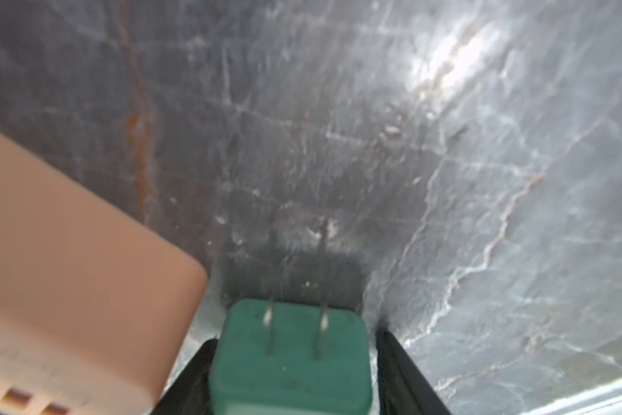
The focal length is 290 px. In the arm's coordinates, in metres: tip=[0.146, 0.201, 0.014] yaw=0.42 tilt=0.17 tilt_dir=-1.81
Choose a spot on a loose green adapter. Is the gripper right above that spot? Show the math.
Loose green adapter: pixel (289, 377)
Where the gripper would land: (299, 363)
Error right in the picture ~ -0.002 m
Error up in the picture ~ 0.018 m (as if seen from straight overhead; perspective puts the point's pixel below the landing spot)
Picture right, in the arm's axes = (cos(yaw), sin(yaw)) = (cos(0.42), sin(0.42)) = (0.913, 0.408)
Picture up, in the arm's axes = (-sin(yaw), cos(yaw)) = (-0.408, 0.913)
Move = error right * picture right + error up * picture up = -0.002 * (0.913, 0.408) + 0.018 * (-0.408, 0.913) = (-0.009, 0.016) m
Goal = tip + move = (0.146, 0.201) + (-0.009, 0.016) = (0.137, 0.217) m
Length of the move = sqrt((-0.009)**2 + 0.016**2) = 0.018 m
Lined up (within 0.02 m)? 0.018 < 0.02, so yes
